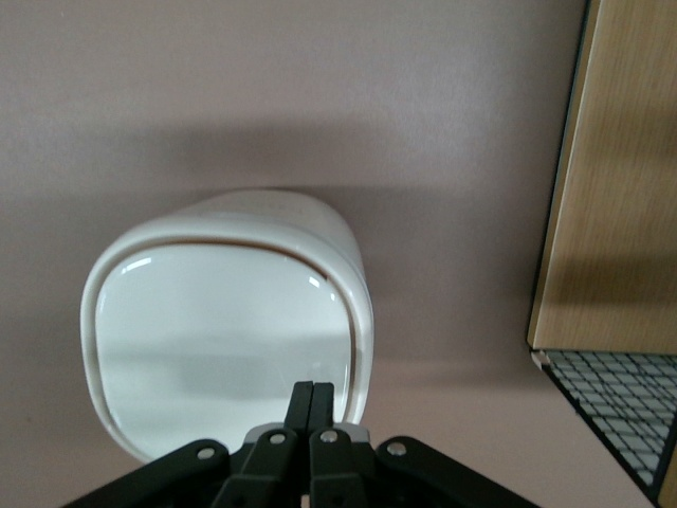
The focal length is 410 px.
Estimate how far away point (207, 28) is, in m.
0.264
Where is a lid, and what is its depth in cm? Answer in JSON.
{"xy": [209, 330], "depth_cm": 17.3}
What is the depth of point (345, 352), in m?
0.177
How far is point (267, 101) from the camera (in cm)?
27.6
